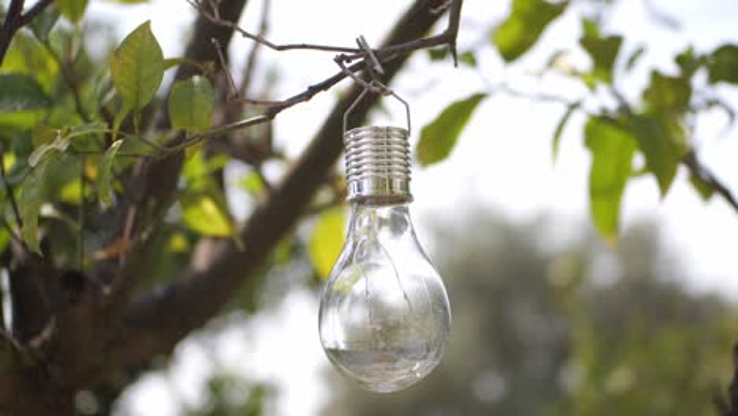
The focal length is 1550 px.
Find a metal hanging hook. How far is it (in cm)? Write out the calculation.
Position in the image: (380, 92)
Opposite edges: (349, 106), (406, 101)
Apparent span = sqrt((406 - 349)^2 + (106 - 101)^2) = 57 px
Real span ≈ 3.0 cm
Depth = focal length * real span / apparent span = 1550 * 3.0 / 57 = 81.6 cm
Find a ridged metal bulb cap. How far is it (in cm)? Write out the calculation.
Position in the image: (377, 164)
Opposite edges: (371, 126), (385, 204)
Apparent span = sqrt((385 - 371)^2 + (204 - 126)^2) = 79 px
Real span ≈ 4.3 cm
Depth = focal length * real span / apparent span = 1550 * 4.3 / 79 = 84.4 cm
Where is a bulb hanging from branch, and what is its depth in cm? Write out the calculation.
Position in the image: (382, 273)
Opposite edges: (366, 90), (388, 390)
Apparent span = sqrt((388 - 366)^2 + (390 - 90)^2) = 301 px
Real span ≈ 16.3 cm
Depth = focal length * real span / apparent span = 1550 * 16.3 / 301 = 83.9 cm
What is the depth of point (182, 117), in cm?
88.8
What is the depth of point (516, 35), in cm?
119.3
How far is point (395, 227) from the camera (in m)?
0.869
